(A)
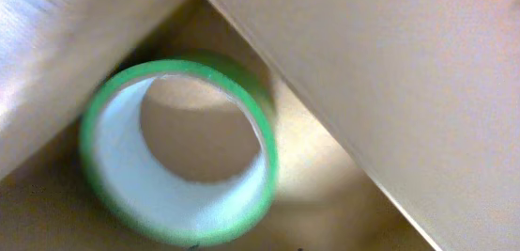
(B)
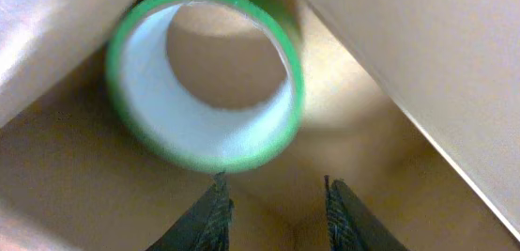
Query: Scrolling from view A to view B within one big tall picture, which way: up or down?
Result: Down.
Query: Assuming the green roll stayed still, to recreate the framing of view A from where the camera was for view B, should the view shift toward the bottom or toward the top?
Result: Toward the top.
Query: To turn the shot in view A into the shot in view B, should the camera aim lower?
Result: Yes.
